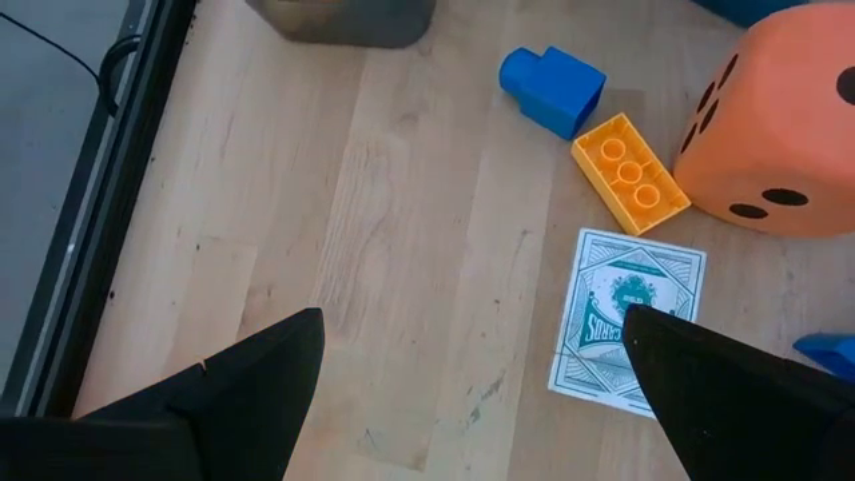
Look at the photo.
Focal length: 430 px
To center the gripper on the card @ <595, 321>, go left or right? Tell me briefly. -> Right, that's it.
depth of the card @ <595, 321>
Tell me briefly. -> About 0.230 m.
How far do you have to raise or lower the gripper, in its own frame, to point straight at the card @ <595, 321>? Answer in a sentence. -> Go 0.061 m down.
